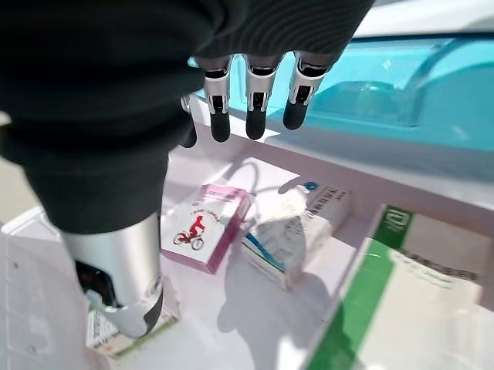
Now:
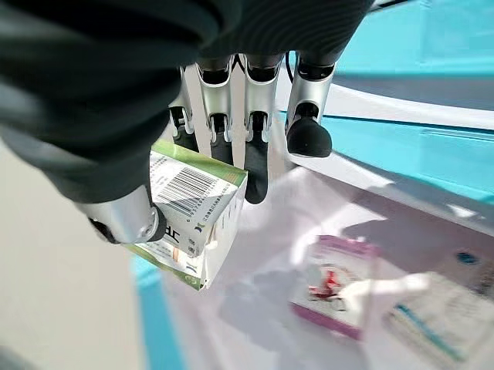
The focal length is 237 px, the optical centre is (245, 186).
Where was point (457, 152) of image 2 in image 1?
hidden
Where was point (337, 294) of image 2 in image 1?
[200, 236]
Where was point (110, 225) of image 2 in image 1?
on the gripper
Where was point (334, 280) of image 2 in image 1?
[201, 223]
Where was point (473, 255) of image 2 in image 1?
[317, 183]
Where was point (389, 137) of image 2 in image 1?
hidden
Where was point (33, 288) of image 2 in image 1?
out of view
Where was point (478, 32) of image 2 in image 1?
out of view
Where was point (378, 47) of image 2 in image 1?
out of view
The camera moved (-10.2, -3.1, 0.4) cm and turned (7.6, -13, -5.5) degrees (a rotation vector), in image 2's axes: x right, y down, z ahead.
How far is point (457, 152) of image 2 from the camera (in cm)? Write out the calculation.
Same point in image 1: hidden, so can't triangulate
Depth: about 16.3 cm
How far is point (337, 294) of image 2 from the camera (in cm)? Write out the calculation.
Same point in image 1: (200, 236)
Lens distortion: small
Corrected for the turn = (200, 236) rotated by (-7.6, 13, 5.5) degrees = (247, 267)
Disparity in x = 247 - 337 = -90 px
Pixels from centre = 247 - 245 = 2 px
Depth = (focal length * move right - pixels from centre * move ahead) / disparity = (237 * (-10.2) - 2 * 0.4) / (-90) = (-2417.4 - 0.8) / (-90) = -2418.2 / (-90) = 26.9 cm
